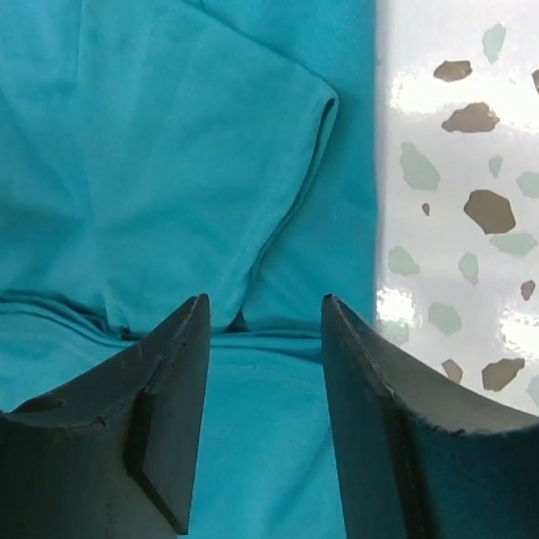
Q: Approach-axis distance from fingertips to the teal cloth at 160,79, please.
A: 0.134 metres
Q: how much left or right till im lined up with the teal cloth at 160,79
A: 0.050 metres left
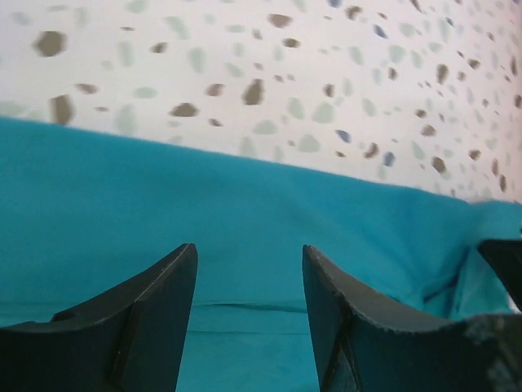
Q: Approach-axis distance from fingertips to the teal cloth at 95,204, please.
A: 0.052 metres
Q: how much left or right till im lined up with the teal cloth at 95,204
A: 0.101 metres left
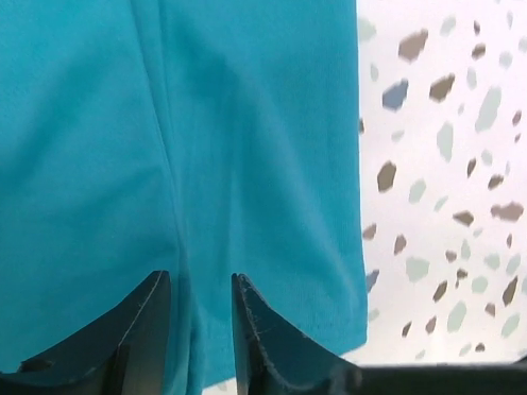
Q: Approach-axis distance from fingertips to the teal cloth at 99,120, please.
A: 0.048 metres
Q: how much left or right till im lined up with the teal cloth at 99,120
A: 0.038 metres left
